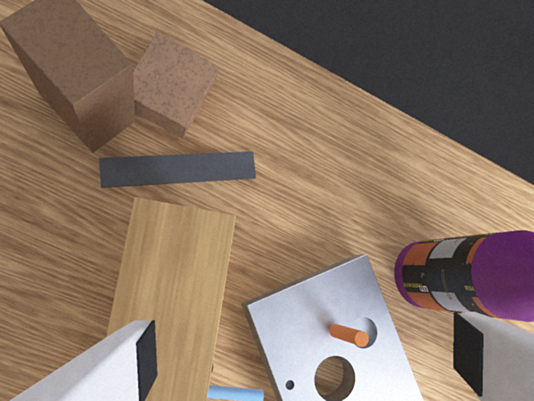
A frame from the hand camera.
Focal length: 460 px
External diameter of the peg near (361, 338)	1.2 cm
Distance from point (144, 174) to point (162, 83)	8.3 cm
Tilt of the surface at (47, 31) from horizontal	0°
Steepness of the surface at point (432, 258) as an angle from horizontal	90°
